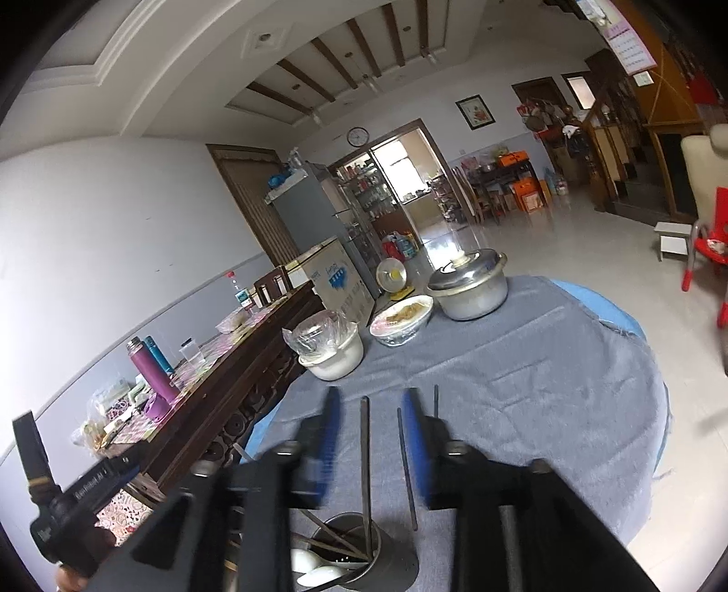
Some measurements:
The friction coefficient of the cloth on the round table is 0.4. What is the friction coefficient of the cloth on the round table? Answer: 0.4
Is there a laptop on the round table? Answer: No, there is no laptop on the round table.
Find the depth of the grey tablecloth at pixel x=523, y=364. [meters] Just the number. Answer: 0.41
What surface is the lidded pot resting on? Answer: It is resting on a round table covered with a grey cloth.
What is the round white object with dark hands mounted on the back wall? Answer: It is a wall clock.
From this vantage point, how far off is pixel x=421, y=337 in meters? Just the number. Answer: 0.68
